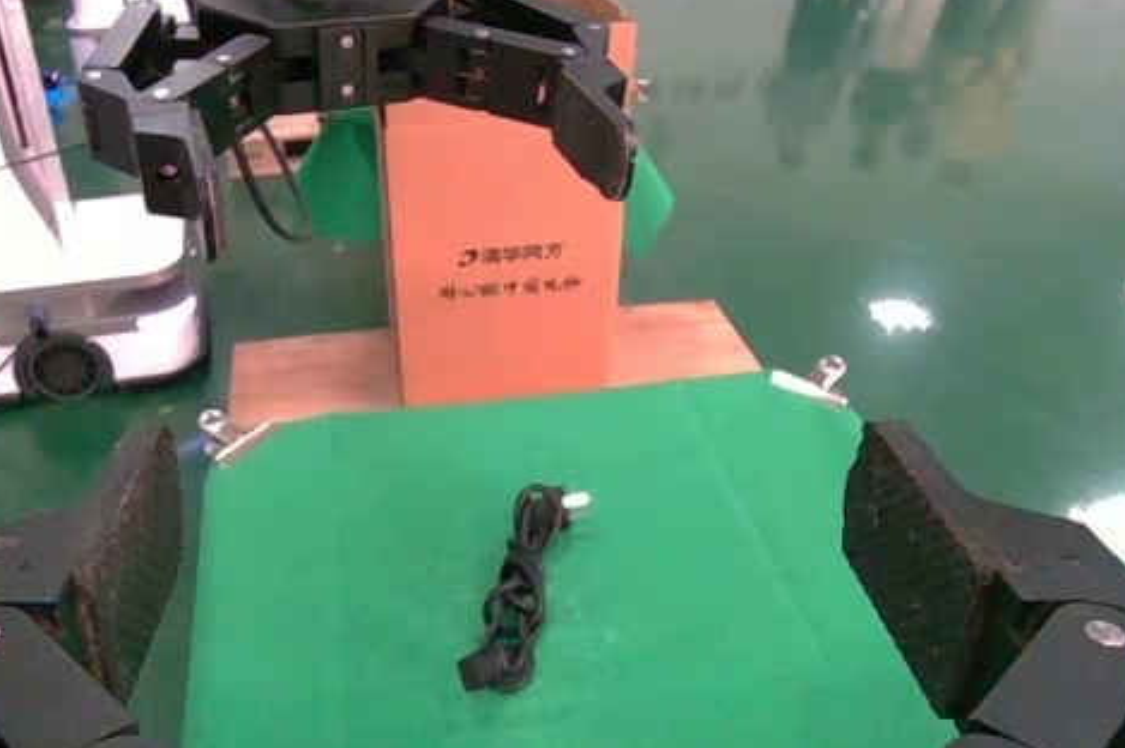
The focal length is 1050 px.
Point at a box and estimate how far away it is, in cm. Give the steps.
Pixel: (500, 226)
Endpoints: (388, 254), (623, 245)
Span in the image = sqrt((623 - 388)^2 + (254 - 245)^2) = 235 px
True span: about 39.2 cm
Distance = focal length * true span / span in the image = 1050 * 39.2 / 235 = 175.1 cm
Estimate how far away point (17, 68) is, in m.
1.980
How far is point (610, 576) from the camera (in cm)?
78.4
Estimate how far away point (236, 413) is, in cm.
203.2
